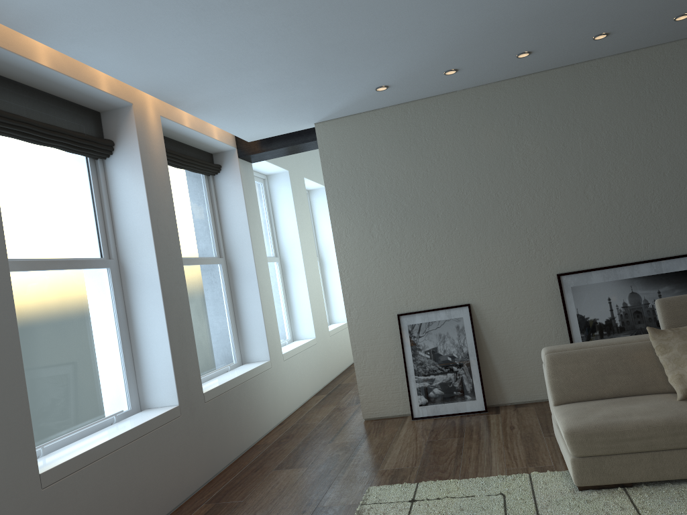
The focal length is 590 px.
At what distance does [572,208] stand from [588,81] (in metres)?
1.16

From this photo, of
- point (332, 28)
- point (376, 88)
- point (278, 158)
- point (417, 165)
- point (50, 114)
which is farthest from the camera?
point (278, 158)

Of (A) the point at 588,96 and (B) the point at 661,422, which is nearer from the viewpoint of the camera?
(B) the point at 661,422

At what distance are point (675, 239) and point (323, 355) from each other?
4.71 meters

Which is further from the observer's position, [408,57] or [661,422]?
[408,57]

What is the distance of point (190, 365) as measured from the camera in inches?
186

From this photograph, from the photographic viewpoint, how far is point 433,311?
18.7 feet

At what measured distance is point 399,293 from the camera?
578 centimetres

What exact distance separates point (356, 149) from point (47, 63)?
9.67ft

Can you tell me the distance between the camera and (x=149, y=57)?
376cm

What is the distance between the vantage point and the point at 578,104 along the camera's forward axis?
539 centimetres

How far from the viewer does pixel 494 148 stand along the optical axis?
5.57 meters

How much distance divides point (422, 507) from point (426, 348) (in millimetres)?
2265

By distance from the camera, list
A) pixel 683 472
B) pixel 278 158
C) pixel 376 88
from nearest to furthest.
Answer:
pixel 683 472 → pixel 376 88 → pixel 278 158

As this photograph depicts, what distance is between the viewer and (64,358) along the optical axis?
3.86 m

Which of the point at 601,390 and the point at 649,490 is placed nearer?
the point at 649,490

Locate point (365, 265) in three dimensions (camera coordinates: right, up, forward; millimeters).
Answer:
(215, -83, 5854)

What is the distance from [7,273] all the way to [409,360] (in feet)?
11.9

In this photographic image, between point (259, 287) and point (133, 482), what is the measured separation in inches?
114

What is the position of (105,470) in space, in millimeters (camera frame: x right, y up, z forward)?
(-1425, -1277, 3566)

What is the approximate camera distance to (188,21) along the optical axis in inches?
133

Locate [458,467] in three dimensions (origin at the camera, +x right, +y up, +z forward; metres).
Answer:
(0.79, -1.45, 4.10)

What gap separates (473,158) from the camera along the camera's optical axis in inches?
221
